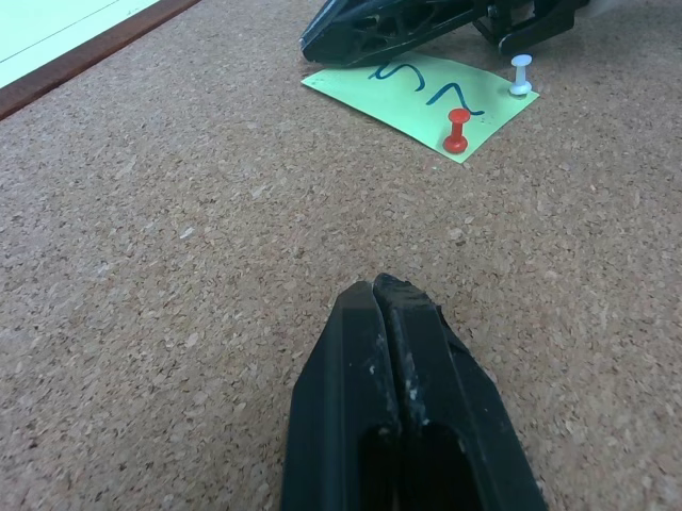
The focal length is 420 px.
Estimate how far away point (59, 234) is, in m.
0.126
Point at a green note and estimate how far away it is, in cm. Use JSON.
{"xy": [410, 87], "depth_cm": 16.5}
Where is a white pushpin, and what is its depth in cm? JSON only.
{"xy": [521, 72], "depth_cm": 15.2}
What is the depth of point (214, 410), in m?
0.092
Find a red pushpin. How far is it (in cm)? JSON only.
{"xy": [457, 128], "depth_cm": 13.3}
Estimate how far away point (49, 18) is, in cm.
25.5
